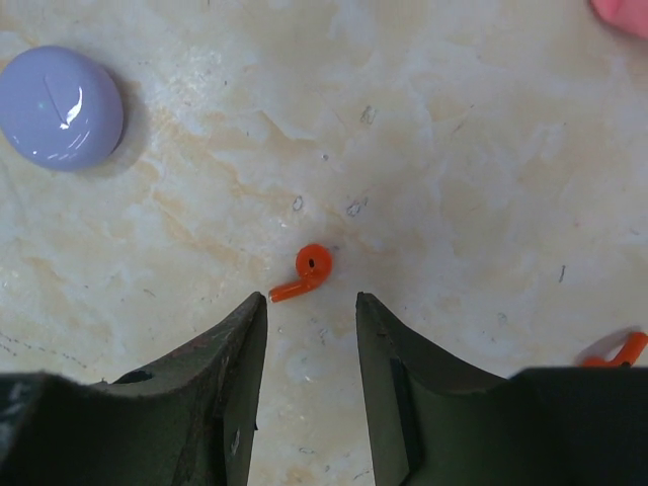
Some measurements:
Input: What is the distance between the camera and the spot at pixel [268, 56]? Round it. Use a full sentence.
Output: Relative to the camera, the spot at pixel [268, 56] sits at a depth of 6 inches.
Input: Depth to the spot at pixel [386, 179], please. Round it. Use a full sentence.
Output: From where the picture was taken, the spot at pixel [386, 179] is about 7 inches away.
Input: How far off is the spot at pixel [188, 105] from whoever took this picture? Round it. Use a full sentence.
Output: The range from the camera to the spot at pixel [188, 105] is 7 inches.
Input: Camera distance of the spot at pixel [386, 104]? Round it. Use a full sentence.
Output: The picture puts the spot at pixel [386, 104] at a depth of 6 inches.
